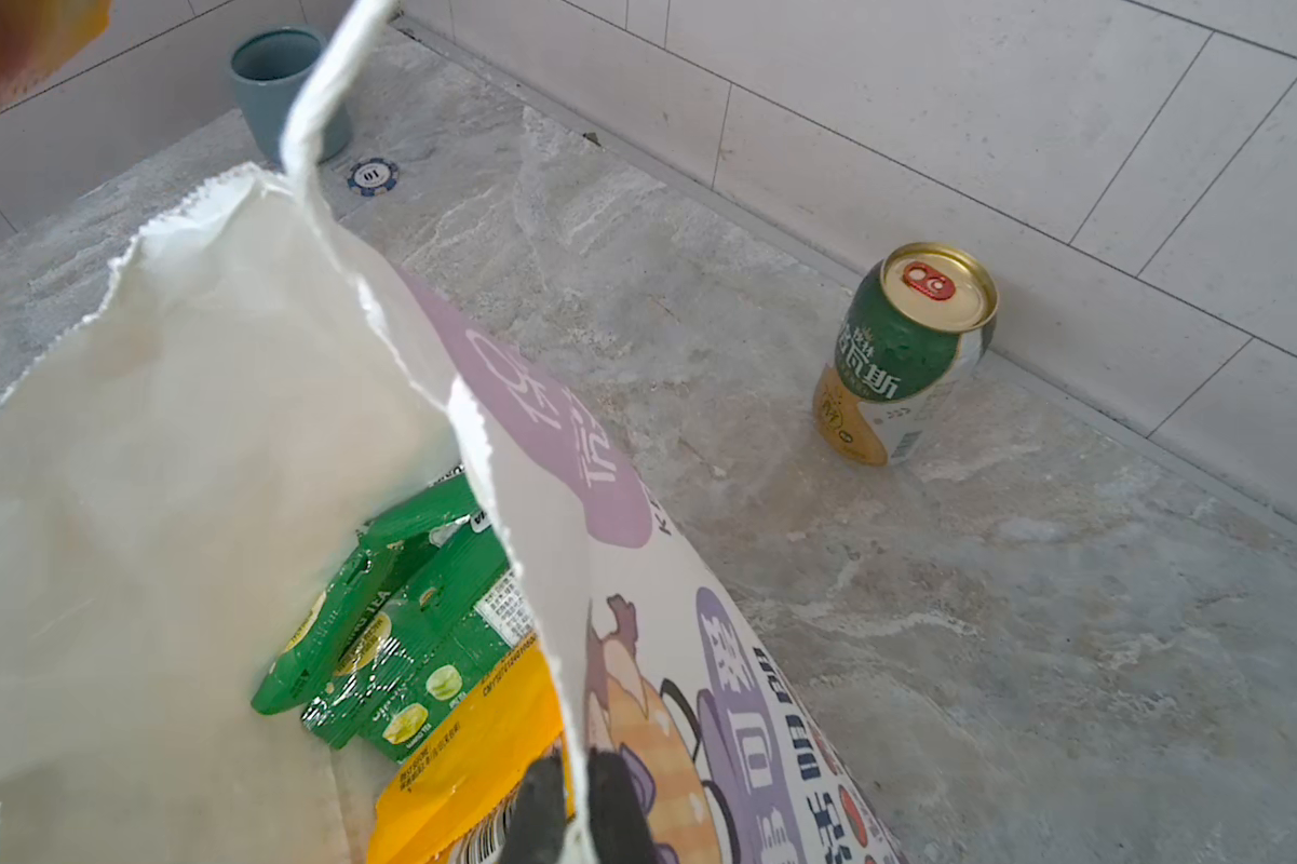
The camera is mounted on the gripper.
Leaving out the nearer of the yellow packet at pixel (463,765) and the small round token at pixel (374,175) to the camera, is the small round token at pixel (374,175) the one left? Yes.
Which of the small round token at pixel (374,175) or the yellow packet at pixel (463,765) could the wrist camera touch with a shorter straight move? The yellow packet.
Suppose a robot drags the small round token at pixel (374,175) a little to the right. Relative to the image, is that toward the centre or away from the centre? Toward the centre.
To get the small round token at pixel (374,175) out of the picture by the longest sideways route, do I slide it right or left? Right.
